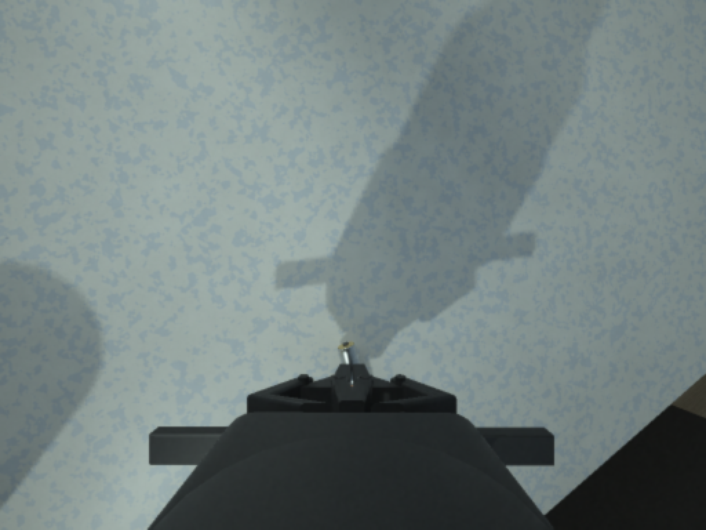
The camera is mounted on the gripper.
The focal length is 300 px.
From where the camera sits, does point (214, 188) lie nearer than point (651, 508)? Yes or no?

Yes

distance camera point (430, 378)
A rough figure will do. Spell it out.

Seven inches

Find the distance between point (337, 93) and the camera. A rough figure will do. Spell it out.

Seven inches

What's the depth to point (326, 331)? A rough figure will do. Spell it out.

Seven inches

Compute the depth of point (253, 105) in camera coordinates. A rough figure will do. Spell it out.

Six inches

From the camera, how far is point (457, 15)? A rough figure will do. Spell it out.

Seven inches

